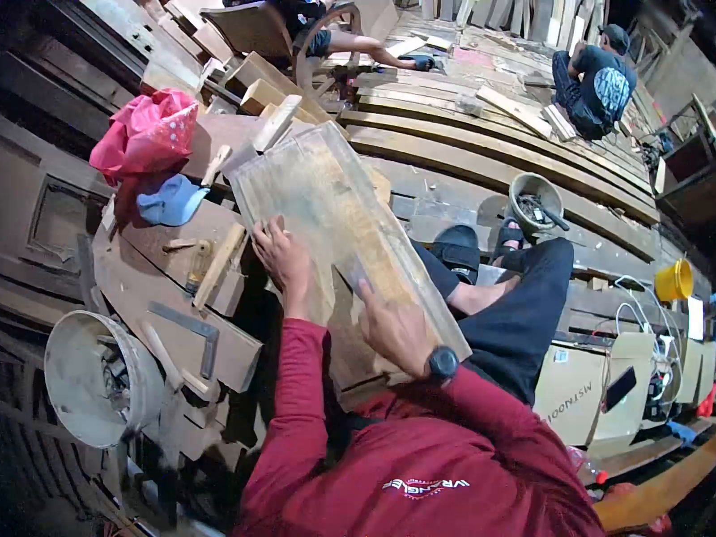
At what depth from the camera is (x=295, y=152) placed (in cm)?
55.5

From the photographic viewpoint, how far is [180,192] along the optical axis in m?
0.61

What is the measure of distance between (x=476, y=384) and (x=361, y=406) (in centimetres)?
22.4

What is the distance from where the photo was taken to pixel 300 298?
0.47 metres

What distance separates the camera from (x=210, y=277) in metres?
0.53

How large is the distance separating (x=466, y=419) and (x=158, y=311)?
693 millimetres

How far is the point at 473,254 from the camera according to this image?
2.036 feet

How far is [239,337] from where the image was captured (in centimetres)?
50.6

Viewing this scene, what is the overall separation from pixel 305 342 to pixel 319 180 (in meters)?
0.32

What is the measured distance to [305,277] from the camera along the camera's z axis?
18.37 inches

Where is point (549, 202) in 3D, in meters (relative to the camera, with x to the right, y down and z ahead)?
(0.936, -0.319, 1.074)

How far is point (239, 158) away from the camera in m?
0.58

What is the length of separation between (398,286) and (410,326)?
12.6 centimetres

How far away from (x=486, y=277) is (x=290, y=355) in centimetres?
57.1

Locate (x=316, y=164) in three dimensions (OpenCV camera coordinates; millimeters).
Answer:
(-89, -220, 547)

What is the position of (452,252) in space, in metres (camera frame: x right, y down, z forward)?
(0.225, -0.038, 0.626)

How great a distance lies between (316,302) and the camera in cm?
50.6
